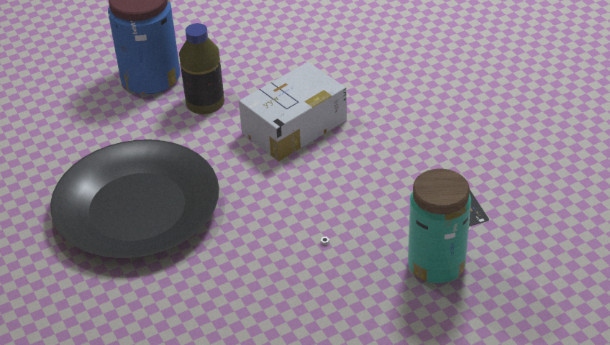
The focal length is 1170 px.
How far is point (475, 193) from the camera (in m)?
1.53
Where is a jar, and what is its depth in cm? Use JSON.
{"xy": [439, 226], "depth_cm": 134.3}
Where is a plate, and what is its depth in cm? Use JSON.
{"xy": [134, 198], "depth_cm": 153.9}
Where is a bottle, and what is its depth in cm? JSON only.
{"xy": [201, 71], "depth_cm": 161.3}
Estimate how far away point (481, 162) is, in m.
1.57
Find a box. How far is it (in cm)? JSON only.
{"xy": [293, 111], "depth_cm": 157.1}
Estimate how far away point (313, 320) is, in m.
1.38
